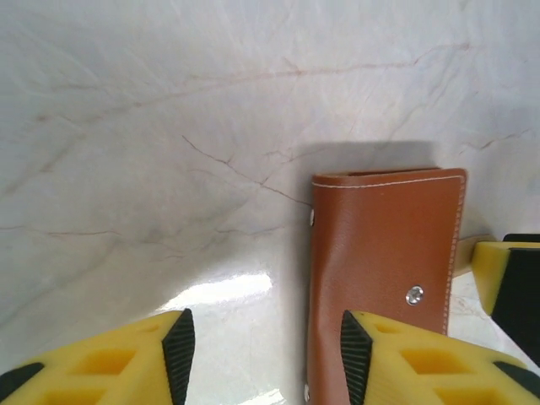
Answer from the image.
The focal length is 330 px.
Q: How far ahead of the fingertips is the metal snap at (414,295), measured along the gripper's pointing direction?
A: 0.039 meters in the pointing direction.
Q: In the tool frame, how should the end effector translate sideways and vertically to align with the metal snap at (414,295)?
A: The gripper should go 0.062 meters to the right and 0.023 meters down.
